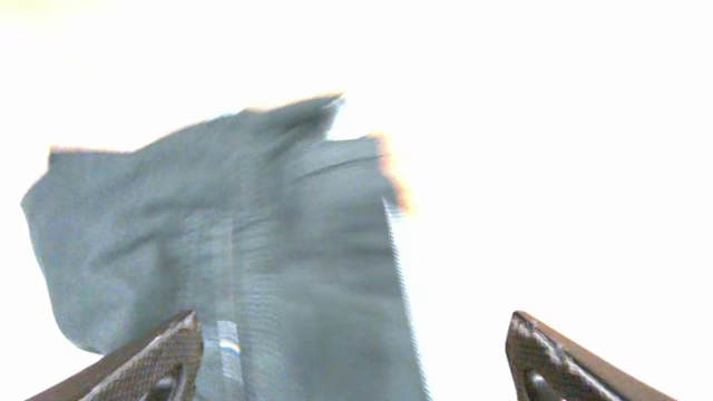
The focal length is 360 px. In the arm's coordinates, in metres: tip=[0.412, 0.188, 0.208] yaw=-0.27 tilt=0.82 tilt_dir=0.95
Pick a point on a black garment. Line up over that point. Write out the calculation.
Black garment: at (221, 223)
Where the gripper would land: (287, 322)
Offset right in the picture ≈ -0.037 m
Offset up in the picture ≈ 0.047 m
Picture right, in the arm's axes = (cos(yaw), sin(yaw)) = (cos(-0.27), sin(-0.27)) = (0.964, -0.267)
Picture up, in the arm's axes = (-sin(yaw), cos(yaw)) = (0.267, 0.964)
Move = offset right × picture right + offset up × picture up = -0.037 × (0.964, -0.267) + 0.047 × (0.267, 0.964) = (-0.023, 0.055) m
New position = tip + move = (0.412, 0.188) + (-0.023, 0.055) = (0.389, 0.243) m
Distance to move = √((-0.023)² + 0.055²) = 0.060 m
Lined up before moving (within 0.02 m)? 0.060 ≥ 0.02, so no
